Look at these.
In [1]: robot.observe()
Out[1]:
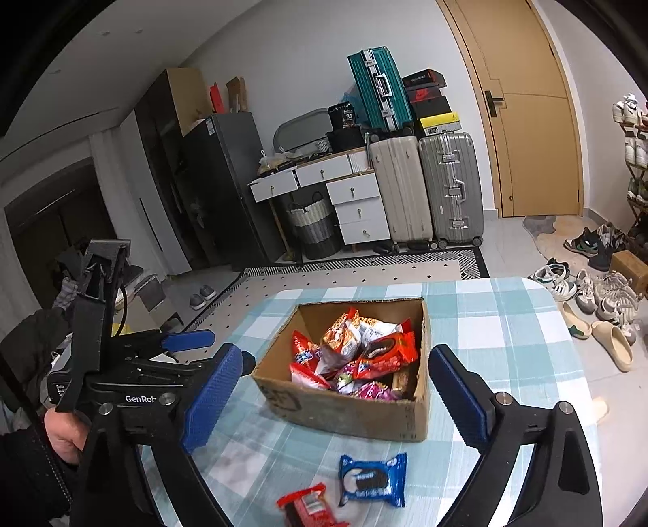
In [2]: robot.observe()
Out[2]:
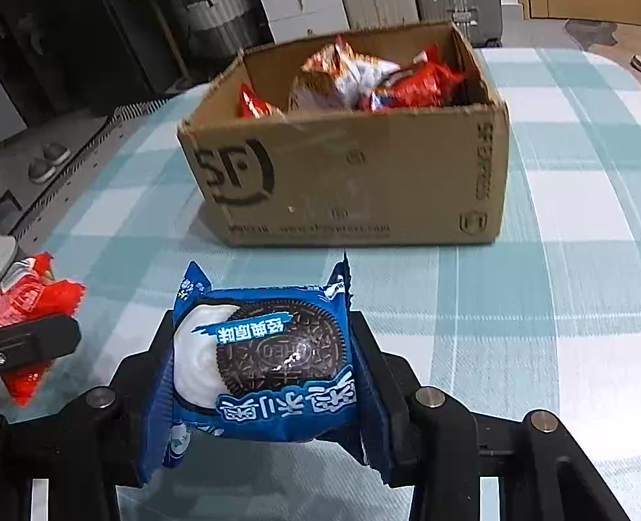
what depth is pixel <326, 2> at 139 cm
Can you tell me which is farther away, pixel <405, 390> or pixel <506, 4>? Pixel <506, 4>
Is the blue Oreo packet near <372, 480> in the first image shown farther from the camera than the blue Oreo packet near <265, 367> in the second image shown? Yes
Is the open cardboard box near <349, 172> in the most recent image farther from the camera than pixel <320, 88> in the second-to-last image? No
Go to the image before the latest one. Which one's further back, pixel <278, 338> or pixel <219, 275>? Pixel <219, 275>
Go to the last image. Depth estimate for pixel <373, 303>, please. 24 cm
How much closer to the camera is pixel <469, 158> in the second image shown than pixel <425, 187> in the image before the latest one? 123 cm
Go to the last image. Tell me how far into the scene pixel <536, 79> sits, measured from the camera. 38 cm
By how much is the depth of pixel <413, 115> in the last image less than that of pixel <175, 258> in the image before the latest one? 255 cm
